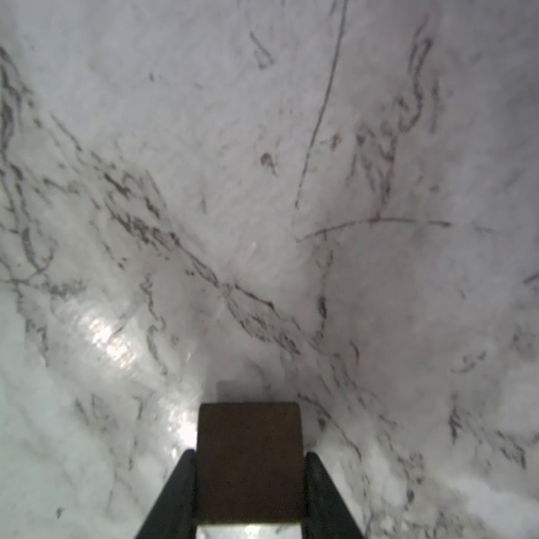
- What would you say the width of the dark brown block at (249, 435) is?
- roughly 1.1 inches
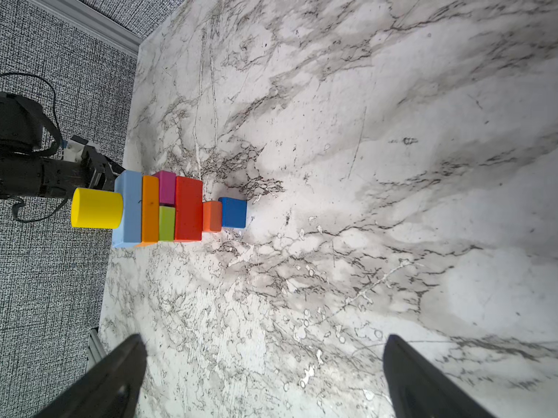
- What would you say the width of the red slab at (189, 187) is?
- roughly 1.0 inches
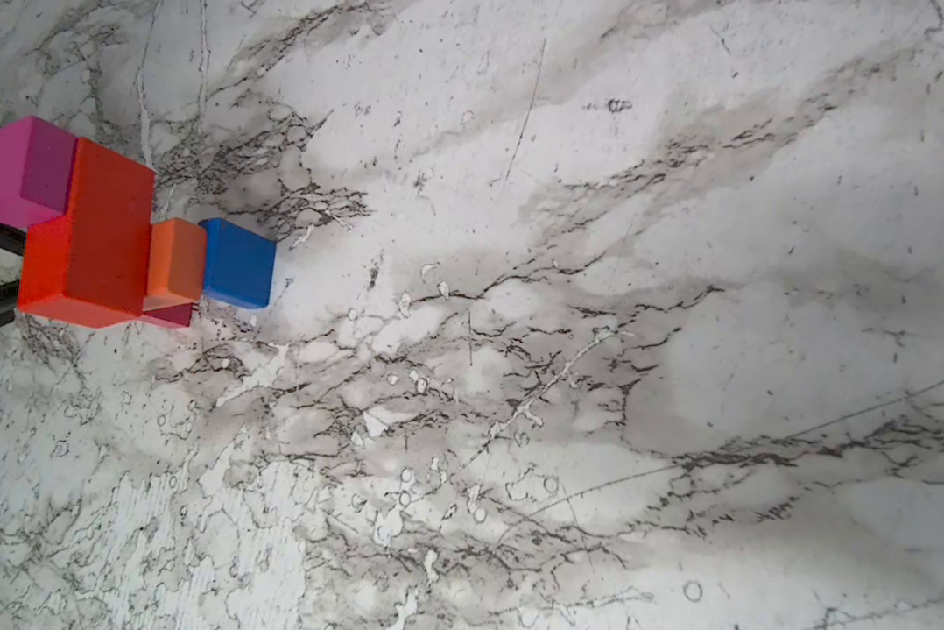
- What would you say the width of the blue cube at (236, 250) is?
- roughly 1.1 inches
